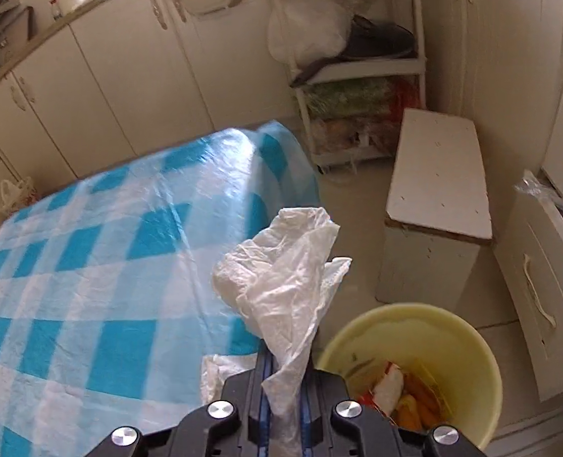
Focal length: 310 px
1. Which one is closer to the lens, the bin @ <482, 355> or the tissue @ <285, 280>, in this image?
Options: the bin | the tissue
the tissue
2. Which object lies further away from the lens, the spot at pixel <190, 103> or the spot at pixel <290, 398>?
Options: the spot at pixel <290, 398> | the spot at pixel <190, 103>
the spot at pixel <190, 103>
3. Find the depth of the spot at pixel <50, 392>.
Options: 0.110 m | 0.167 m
0.167 m
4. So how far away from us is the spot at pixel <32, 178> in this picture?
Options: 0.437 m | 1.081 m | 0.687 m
1.081 m
